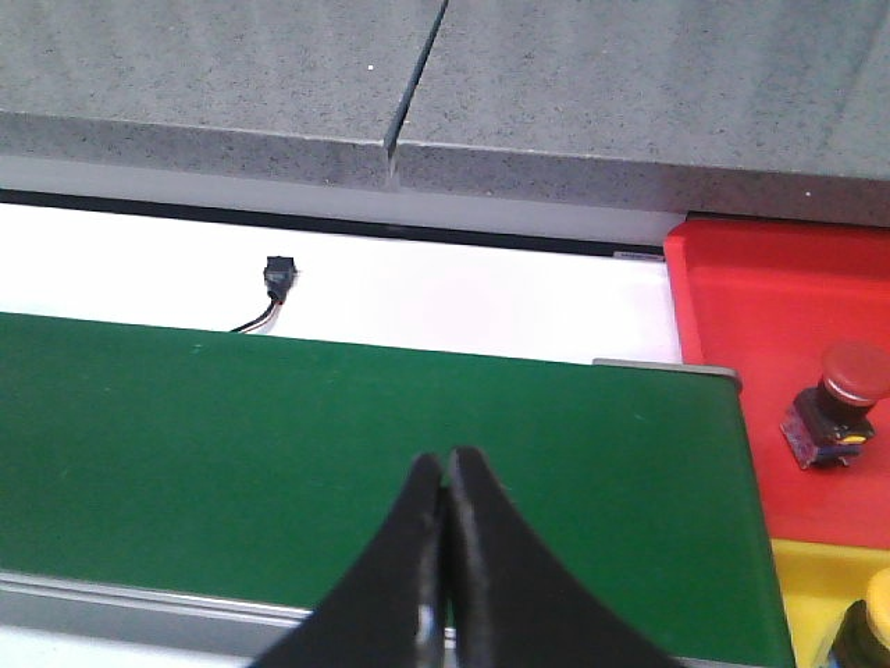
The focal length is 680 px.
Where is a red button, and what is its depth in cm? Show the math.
Location: (854, 365)
Edge pixels: (855, 341), (855, 404)
Span in pixels = 404 − 341 = 63 px
Actual span ≈ 3.6 cm
Depth = focal length × actual span ÷ span in pixels = 680 × 3.6 ÷ 63 = 38.9 cm
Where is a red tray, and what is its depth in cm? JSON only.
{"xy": [768, 292], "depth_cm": 51.6}
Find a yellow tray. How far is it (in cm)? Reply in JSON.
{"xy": [823, 578], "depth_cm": 35.2}
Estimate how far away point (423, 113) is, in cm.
51.7
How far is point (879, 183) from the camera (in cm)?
45.6
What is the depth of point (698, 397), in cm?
36.1
